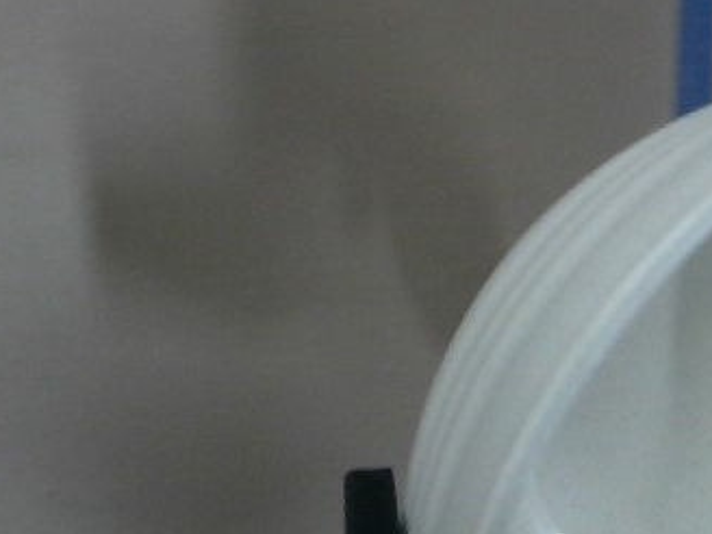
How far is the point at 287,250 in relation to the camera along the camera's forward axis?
8.93 inches

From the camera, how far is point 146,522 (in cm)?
23.6

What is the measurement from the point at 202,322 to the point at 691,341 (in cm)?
10.3

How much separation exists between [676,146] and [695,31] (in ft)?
0.38

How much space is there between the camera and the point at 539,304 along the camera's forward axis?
12.5 cm

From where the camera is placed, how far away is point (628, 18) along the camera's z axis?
9.12 inches

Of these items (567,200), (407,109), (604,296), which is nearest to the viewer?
(604,296)

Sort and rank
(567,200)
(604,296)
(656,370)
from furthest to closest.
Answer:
(656,370) > (567,200) > (604,296)

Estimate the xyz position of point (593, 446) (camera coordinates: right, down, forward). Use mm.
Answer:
(45, 34, 196)

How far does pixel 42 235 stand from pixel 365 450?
0.09m

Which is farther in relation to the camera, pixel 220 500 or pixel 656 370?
pixel 220 500

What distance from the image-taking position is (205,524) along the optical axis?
0.24m

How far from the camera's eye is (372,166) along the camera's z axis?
227 millimetres

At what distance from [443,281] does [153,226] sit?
6.9 centimetres

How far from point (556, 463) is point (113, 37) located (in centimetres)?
12.3

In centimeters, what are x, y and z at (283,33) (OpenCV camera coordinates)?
(-1.6, -5.0, 21.4)

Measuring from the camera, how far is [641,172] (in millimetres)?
132

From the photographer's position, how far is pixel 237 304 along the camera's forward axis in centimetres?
22.7

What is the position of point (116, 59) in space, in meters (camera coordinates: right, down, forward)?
(-0.050, -0.043, 0.207)

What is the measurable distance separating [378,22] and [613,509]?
0.11m

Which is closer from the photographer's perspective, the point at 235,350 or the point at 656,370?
the point at 656,370

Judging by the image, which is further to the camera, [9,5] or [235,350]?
[235,350]

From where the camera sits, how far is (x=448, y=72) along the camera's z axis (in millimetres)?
225
